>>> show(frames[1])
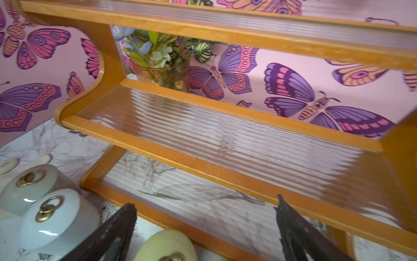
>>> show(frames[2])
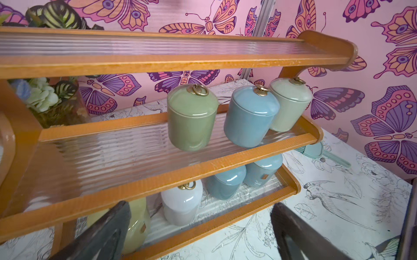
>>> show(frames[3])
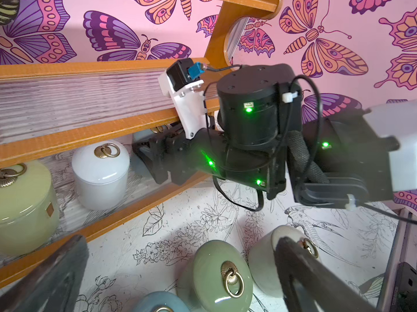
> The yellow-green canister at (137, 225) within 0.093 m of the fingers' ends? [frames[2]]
nope
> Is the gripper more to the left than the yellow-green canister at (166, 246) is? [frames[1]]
nope
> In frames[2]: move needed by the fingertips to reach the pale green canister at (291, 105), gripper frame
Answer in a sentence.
Relative to the gripper's fingertips, the pale green canister at (291, 105) is positioned 0.159 m right, 0.003 m up and 0.184 m forward.
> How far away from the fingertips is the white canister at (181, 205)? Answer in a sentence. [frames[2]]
The white canister at (181, 205) is located 0.166 m from the end effector's fingertips.
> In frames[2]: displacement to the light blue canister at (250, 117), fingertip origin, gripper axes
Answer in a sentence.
Relative to the jaws and in their own frame, the light blue canister at (250, 117) is 0.073 m right, 0.002 m up and 0.138 m forward.
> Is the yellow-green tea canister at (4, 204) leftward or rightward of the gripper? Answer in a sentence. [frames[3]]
With the gripper as reference, the yellow-green tea canister at (4, 204) sits to the left.
